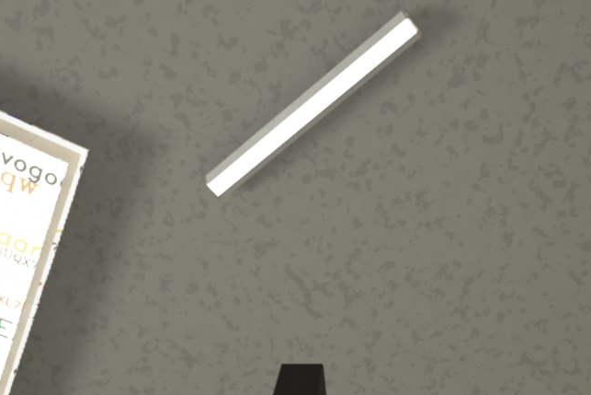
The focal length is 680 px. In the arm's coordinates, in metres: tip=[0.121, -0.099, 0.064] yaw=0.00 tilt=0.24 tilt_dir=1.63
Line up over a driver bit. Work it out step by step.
Driver bit: at (314, 104)
Spot straight below the gripper: (433, 161)
Gap right in the picture ≈ -0.037 m
Gap up in the picture ≈ 0.021 m
Picture right, in the arm's axes = (cos(yaw), sin(yaw)) = (cos(0.00), sin(0.00)) = (1.000, 0.000)
Picture up, in the arm's axes = (-sin(yaw), cos(yaw)) = (0.000, 1.000)
Move = gap right × picture right + gap up × picture up = -0.037 × (1.000, 0.000) + 0.021 × (0.000, 1.000) = (-0.037, 0.021) m
Target = tip + move = (0.121, -0.099) + (-0.037, 0.021) = (0.084, -0.078) m
Distance to move = √((-0.037)² + 0.021²) = 0.043 m
Lined up already (within 0.02 m)? 0.043 ≥ 0.02, so no
